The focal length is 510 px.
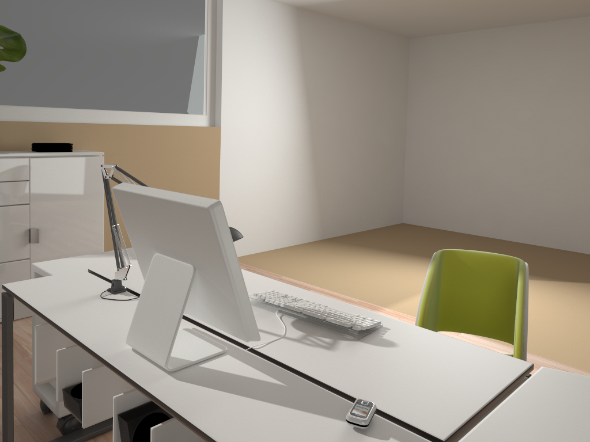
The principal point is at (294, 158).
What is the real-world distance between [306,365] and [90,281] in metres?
1.04

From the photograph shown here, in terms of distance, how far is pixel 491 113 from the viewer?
6.37 metres

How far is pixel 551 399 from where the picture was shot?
115 cm

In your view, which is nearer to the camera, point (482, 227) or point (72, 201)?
point (72, 201)

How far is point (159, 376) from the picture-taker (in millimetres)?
1208

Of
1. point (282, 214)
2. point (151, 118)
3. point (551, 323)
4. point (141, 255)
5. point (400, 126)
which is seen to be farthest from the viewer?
point (400, 126)

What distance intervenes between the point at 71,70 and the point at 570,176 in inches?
207

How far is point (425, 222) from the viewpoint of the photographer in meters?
7.06

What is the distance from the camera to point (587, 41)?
221 inches

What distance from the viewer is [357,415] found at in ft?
3.34

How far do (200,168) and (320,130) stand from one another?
1.70m

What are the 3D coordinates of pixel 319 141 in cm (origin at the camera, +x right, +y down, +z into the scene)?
(29, -20, 591)

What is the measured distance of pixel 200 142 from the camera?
472 centimetres

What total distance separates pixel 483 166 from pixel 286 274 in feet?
10.7

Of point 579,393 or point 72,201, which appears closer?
point 579,393

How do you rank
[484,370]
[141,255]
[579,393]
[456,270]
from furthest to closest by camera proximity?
[456,270]
[141,255]
[484,370]
[579,393]

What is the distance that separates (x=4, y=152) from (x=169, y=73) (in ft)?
5.29

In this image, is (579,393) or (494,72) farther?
(494,72)

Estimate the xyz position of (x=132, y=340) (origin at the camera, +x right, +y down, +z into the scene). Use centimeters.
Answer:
(-42, 48, 133)

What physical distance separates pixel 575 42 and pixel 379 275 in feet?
11.6

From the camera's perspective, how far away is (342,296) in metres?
3.96

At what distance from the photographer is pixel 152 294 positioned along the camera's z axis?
1338 millimetres

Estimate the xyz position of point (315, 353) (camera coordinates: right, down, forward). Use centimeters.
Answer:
(5, 52, 135)
